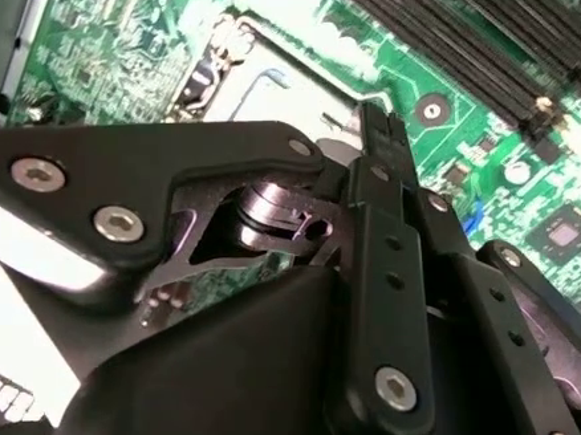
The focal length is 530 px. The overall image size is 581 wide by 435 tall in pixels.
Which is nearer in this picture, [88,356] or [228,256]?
[88,356]

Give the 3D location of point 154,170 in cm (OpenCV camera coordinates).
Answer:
(-2.2, -0.8, 8.9)

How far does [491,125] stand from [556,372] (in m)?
0.095

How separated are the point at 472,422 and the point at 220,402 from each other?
0.040 m

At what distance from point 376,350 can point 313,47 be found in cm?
12.7

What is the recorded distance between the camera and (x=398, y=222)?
0.352ft

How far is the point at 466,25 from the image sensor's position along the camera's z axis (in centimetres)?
15.9

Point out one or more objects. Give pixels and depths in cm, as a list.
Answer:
- socket [254, 80]: 17.9 cm

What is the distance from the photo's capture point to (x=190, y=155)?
0.098m

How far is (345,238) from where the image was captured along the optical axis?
10.2 centimetres

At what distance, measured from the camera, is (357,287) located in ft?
0.272

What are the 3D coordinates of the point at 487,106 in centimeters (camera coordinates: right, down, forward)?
(6.5, -3.6, 17.0)

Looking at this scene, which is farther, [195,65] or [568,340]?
[195,65]

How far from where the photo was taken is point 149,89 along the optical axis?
0.631 ft

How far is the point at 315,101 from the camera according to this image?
0.180 meters

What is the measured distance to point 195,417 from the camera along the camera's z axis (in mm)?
60

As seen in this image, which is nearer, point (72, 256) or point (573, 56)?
point (72, 256)

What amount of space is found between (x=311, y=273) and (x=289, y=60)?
0.339 feet
